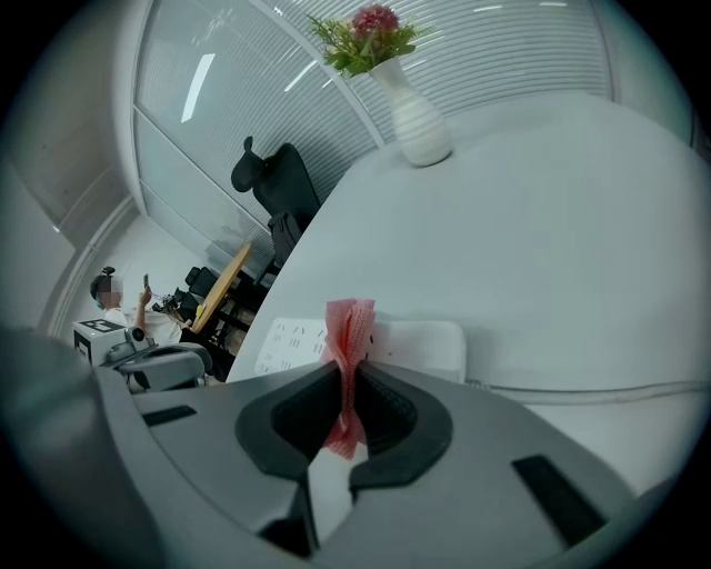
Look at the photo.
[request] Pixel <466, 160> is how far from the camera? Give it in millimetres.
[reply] From the lens, pixel <466, 160> is about 228 mm away.
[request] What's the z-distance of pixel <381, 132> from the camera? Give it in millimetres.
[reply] Pixel <381, 132> is at a depth of 586 mm.
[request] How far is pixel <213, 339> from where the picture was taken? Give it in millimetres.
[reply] Relative to the camera, pixel <213, 339> sits at a depth of 2112 mm.
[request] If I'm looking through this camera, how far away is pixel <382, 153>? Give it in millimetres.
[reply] Measured from the camera, pixel <382, 153> is 541 mm away.
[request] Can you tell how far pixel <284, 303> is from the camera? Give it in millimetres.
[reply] Relative to the camera, pixel <284, 303> sits at a depth of 301 mm.
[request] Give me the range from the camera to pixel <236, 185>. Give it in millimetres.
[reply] The image puts pixel <236, 185> at a depth of 781 mm.
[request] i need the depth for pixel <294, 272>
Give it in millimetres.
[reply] The z-distance from the camera to pixel <294, 272> is 352 mm.
